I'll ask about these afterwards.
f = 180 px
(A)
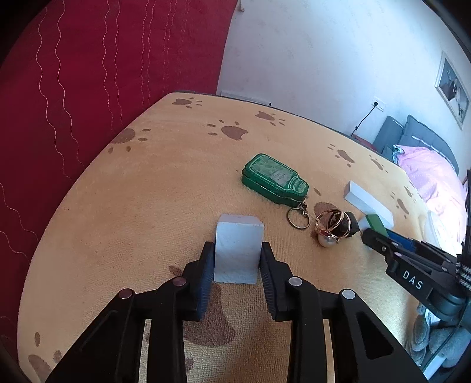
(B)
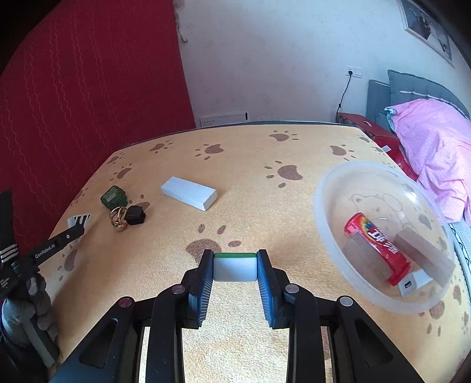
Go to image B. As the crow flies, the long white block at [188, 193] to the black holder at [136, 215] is 3 inches.
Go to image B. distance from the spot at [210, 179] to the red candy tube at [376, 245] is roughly 10 inches
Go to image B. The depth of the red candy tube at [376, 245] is 6 inches.
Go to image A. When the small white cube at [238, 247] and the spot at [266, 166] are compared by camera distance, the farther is the spot at [266, 166].
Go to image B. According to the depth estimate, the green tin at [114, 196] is 10 inches from the camera.
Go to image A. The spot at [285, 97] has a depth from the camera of 50 inches.
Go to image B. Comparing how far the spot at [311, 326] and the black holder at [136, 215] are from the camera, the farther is the black holder at [136, 215].
